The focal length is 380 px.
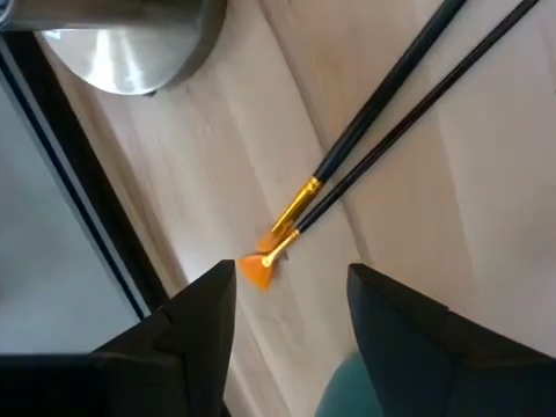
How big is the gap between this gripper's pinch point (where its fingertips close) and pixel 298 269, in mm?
103

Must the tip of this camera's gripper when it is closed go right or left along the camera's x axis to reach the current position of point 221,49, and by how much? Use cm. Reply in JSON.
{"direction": "left", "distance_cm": 3.0}

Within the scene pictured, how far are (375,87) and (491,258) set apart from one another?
94mm

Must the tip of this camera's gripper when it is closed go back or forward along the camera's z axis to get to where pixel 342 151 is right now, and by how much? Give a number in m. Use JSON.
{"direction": "forward", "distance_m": 0.063}

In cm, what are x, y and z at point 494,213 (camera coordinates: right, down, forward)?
(9.3, 0.2, 16.6)

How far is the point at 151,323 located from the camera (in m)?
0.068

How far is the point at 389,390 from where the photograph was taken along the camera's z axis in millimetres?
82

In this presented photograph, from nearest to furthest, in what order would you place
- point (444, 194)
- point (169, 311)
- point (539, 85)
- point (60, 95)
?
point (169, 311) → point (539, 85) → point (444, 194) → point (60, 95)

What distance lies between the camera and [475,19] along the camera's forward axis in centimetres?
14.0

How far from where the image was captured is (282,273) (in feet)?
0.709

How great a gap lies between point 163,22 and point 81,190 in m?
0.110

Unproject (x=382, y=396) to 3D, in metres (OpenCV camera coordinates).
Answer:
(0.023, 0.042, 0.084)

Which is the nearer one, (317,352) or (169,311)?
(169,311)

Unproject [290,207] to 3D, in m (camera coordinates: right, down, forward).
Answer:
(0.006, 0.000, 0.192)

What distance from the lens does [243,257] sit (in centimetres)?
21.9

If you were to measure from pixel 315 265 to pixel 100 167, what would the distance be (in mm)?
143

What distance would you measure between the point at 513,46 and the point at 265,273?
15.4 cm

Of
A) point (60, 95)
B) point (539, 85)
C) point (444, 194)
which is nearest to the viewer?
point (539, 85)

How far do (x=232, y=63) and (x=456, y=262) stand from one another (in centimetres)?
14.1

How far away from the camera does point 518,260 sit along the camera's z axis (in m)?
0.171

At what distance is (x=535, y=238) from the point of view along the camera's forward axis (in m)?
0.165

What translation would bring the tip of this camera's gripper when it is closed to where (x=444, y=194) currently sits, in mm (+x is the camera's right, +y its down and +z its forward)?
(69, -26, 60)

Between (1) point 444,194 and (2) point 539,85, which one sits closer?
(2) point 539,85

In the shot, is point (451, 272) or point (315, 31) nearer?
point (315, 31)

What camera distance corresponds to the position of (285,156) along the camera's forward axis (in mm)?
185

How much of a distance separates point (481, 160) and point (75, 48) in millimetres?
189

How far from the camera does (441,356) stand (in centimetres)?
6.2
